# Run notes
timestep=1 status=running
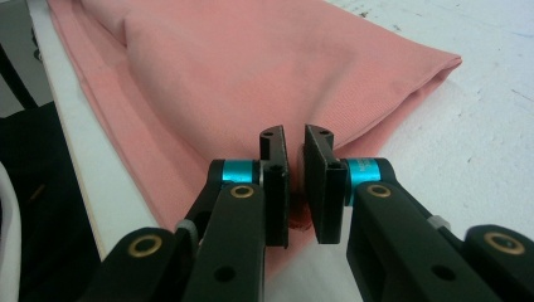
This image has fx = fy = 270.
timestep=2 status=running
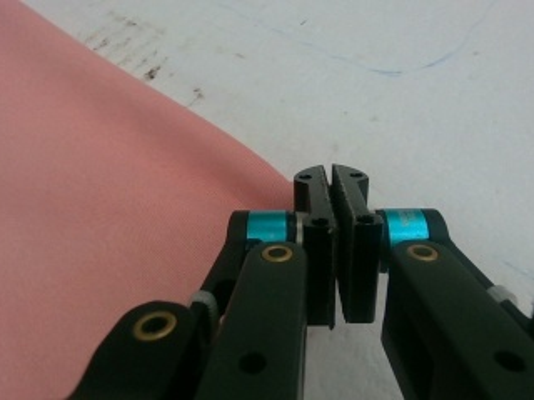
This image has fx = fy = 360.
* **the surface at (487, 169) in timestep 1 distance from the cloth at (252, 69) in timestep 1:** 14.5 cm.
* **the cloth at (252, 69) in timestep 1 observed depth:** 18.5 cm.
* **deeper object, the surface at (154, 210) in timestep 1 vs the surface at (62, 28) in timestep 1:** The surface at (62, 28) in timestep 1.
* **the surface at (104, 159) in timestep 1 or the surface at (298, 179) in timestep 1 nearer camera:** The surface at (298, 179) in timestep 1.
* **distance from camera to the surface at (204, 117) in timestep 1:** 14.9 cm.
